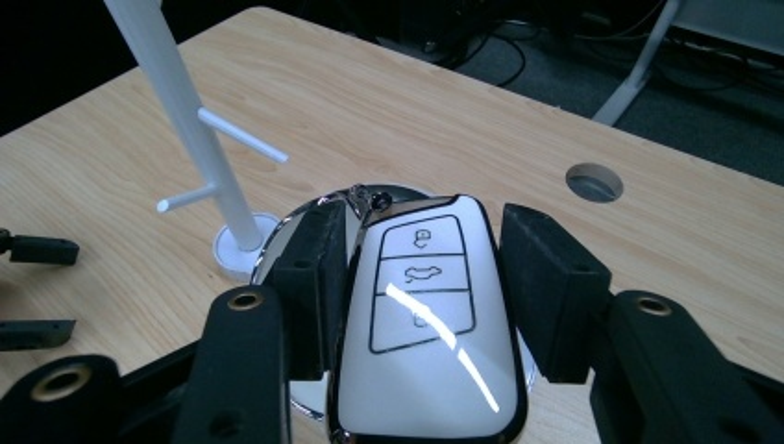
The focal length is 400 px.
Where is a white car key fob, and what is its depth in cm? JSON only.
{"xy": [428, 380], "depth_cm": 7.0}
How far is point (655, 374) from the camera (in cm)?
5.3
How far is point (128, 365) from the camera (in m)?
0.275
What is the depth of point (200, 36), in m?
0.553
